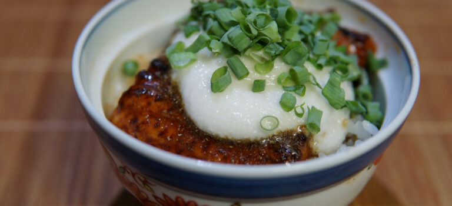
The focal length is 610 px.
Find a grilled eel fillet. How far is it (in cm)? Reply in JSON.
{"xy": [187, 140], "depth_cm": 21.3}
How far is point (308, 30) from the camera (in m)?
0.244
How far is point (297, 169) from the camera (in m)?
0.178
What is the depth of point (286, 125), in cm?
21.7
